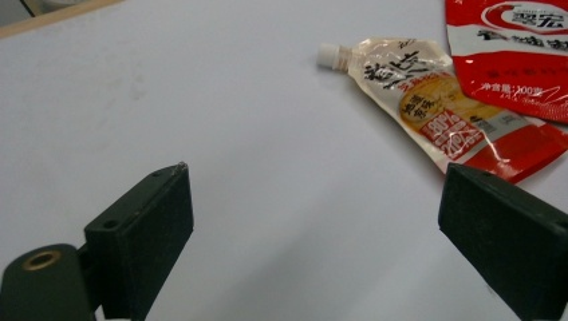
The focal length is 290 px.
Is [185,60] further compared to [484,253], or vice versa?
[185,60]

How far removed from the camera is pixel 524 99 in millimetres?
198

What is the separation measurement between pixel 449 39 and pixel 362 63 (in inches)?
3.67

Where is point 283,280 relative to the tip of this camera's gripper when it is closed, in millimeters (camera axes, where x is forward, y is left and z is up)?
(33, 10, -53)

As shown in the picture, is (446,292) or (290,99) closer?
(446,292)

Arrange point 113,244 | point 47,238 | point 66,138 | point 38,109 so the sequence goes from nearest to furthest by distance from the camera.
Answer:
point 113,244 < point 47,238 < point 66,138 < point 38,109

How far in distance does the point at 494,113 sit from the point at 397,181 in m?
0.08

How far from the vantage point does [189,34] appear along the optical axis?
0.964ft

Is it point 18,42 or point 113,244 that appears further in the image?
point 18,42

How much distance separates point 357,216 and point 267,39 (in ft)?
0.65

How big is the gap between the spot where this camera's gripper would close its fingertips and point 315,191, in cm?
6.4

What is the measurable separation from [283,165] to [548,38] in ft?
0.87

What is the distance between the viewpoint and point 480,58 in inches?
8.98

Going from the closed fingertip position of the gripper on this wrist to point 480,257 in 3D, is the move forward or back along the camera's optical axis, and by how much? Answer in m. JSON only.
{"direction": "back", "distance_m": 0.035}

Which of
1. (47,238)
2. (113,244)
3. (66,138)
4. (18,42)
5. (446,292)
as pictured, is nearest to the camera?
(113,244)

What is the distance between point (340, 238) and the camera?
0.16 meters

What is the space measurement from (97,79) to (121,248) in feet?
0.82

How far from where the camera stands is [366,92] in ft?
0.71

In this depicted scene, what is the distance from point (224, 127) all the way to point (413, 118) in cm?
13.1

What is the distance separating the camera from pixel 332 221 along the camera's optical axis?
6.46 inches

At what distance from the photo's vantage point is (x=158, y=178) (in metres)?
0.08

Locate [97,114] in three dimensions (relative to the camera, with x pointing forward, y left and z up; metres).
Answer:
(0.227, 0.147, 0.036)

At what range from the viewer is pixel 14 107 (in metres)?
0.24

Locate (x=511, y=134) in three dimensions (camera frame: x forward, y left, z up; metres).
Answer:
(0.170, -0.133, 0.015)

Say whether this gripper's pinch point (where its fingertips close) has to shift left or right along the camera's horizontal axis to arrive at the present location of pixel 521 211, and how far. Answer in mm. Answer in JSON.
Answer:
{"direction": "right", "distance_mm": 45}

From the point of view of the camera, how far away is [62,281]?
54mm

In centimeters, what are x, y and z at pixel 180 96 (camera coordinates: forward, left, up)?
(23.5, 8.4, 5.2)
